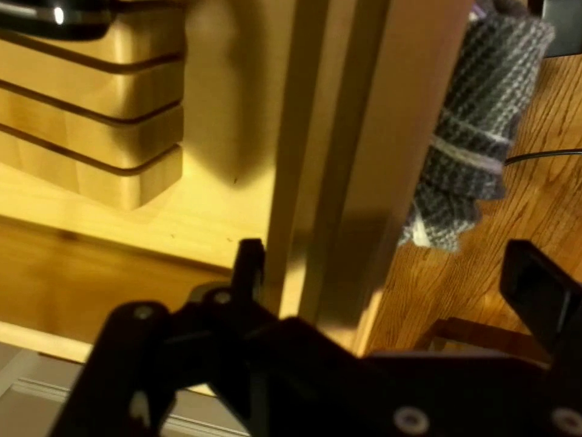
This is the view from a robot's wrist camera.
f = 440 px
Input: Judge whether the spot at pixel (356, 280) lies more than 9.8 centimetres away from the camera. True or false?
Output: True
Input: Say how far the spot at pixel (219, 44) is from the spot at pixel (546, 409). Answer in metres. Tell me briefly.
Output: Straight-line distance, the spot at pixel (219, 44) to the spot at pixel (546, 409): 0.16 metres.
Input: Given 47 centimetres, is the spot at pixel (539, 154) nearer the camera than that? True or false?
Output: False
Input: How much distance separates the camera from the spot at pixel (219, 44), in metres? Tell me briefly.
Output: Relative to the camera, the spot at pixel (219, 44) sits at a depth of 0.18 metres.
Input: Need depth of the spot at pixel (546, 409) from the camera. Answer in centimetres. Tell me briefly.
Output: In camera coordinates, the spot at pixel (546, 409) has a depth of 7 centimetres.
